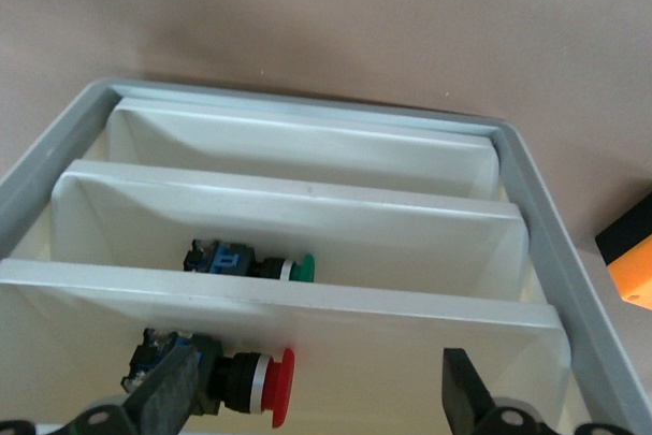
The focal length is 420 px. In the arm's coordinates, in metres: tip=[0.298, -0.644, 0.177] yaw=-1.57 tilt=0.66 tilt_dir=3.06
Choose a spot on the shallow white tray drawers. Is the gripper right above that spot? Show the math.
Shallow white tray drawers: at (302, 221)
Going straight down, the gripper lands at: (328, 306)
Offset right in the image ≈ -0.022 m
Offset up in the image ≈ -0.013 m (measured in the arm's xy plane; from this camera angle, the point appears above the landing spot)
Image right, in the arm's axes = (cos(yaw), sin(yaw)) = (cos(-1.57), sin(-1.57)) = (0.001, -1.000)
Image up, in the arm's axes = (-sin(yaw), cos(yaw)) = (1.000, 0.001)
Move = offset right × image right + offset up × image up = -0.022 × (0.001, -1.000) + (-0.013) × (1.000, 0.001) = (-0.013, 0.022) m
Target = tip + move = (0.298, -0.644) + (-0.013, 0.022) = (0.285, -0.622) m
Distance to move = √((-0.013)² + 0.022²) = 0.026 m
Lined up (within 0.02 m)? 0.026 ≥ 0.02, so no
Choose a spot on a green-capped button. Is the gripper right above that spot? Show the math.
Green-capped button: at (254, 266)
Going straight down, the gripper lands at: (328, 306)
Offset right in the image ≈ -0.054 m
Offset up in the image ≈ -0.043 m (measured in the arm's xy plane; from this camera angle, the point appears above the landing spot)
Image right, in the arm's axes = (cos(yaw), sin(yaw)) = (cos(-1.57), sin(-1.57)) = (0.001, -1.000)
Image up, in the arm's axes = (-sin(yaw), cos(yaw)) = (1.000, 0.001)
Move = offset right × image right + offset up × image up = -0.054 × (0.001, -1.000) + (-0.043) × (1.000, 0.001) = (-0.043, 0.054) m
Target = tip + move = (0.298, -0.644) + (-0.043, 0.054) = (0.255, -0.590) m
Distance to move = √((-0.043)² + 0.054²) = 0.069 m
Lined up (within 0.02 m)? 0.069 ≥ 0.02, so no
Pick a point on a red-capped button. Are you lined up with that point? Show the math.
Red-capped button: at (226, 379)
Going straight down, the gripper lands at: (328, 306)
Offset right in the image ≈ -0.051 m
Offset up in the image ≈ -0.040 m
Image right, in the arm's axes = (cos(yaw), sin(yaw)) = (cos(-1.57), sin(-1.57)) = (0.001, -1.000)
Image up, in the arm's axes = (-sin(yaw), cos(yaw)) = (1.000, 0.001)
Move = offset right × image right + offset up × image up = -0.051 × (0.001, -1.000) + (-0.040) × (1.000, 0.001) = (-0.040, 0.051) m
Target = tip + move = (0.298, -0.644) + (-0.040, 0.051) = (0.258, -0.593) m
Distance to move = √((-0.040)² + 0.051²) = 0.065 m
Lined up (within 0.02 m)? 0.065 ≥ 0.02, so no
